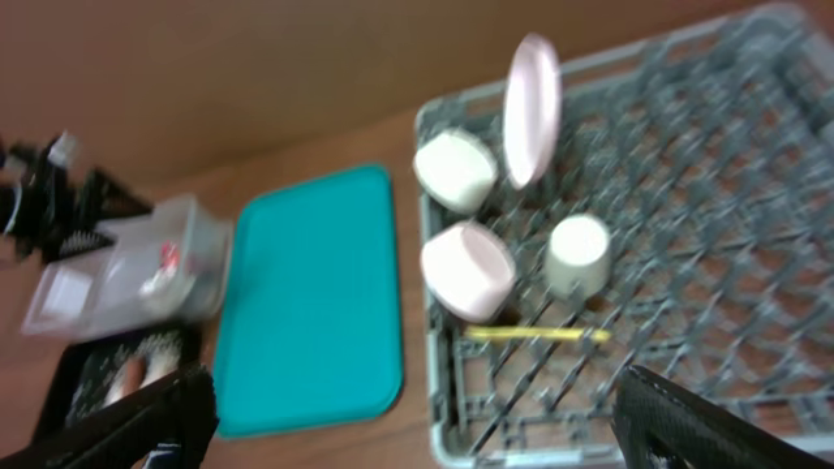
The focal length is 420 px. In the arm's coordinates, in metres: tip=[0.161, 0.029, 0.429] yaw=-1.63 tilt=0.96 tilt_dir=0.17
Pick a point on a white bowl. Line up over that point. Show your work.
White bowl: at (467, 265)
Spot straight below the gripper: (539, 445)
Offset right in the image ≈ -0.045 m
Offset up in the image ≈ 0.171 m
Image right, in the arm's axes = (cos(yaw), sin(yaw)) = (cos(-1.63), sin(-1.63)) = (-0.059, -0.998)
Image up, in the arm's axes = (-sin(yaw), cos(yaw)) = (0.998, -0.059)
Move = offset right × image right + offset up × image up = -0.045 × (-0.059, -0.998) + 0.171 × (0.998, -0.059) = (0.173, 0.035) m
New position = tip + move = (0.161, 0.029) + (0.173, 0.035) = (0.334, 0.064) m
Length of the move = √(0.173² + 0.035²) = 0.177 m
Lined up before moving (within 0.02 m)? 0.177 ≥ 0.02, so no
